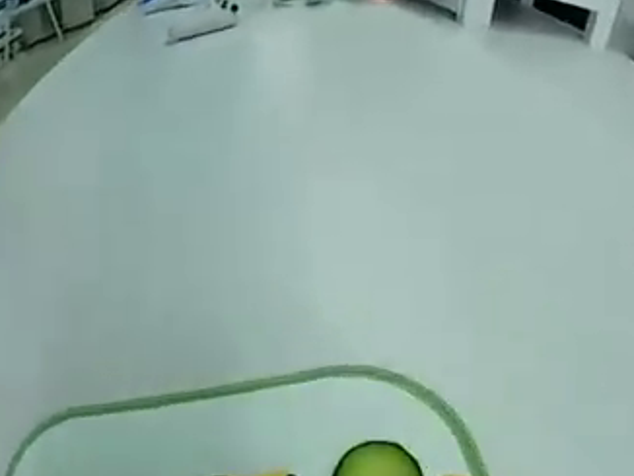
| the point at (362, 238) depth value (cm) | 22.3 |
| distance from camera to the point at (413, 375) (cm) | 16.0 |
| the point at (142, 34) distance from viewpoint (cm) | 64.4 |
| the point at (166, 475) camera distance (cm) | 12.7 |
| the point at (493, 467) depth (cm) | 12.6 |
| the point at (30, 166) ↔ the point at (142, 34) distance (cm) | 45.1 |
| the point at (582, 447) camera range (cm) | 12.8 |
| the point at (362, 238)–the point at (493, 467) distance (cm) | 13.5 |
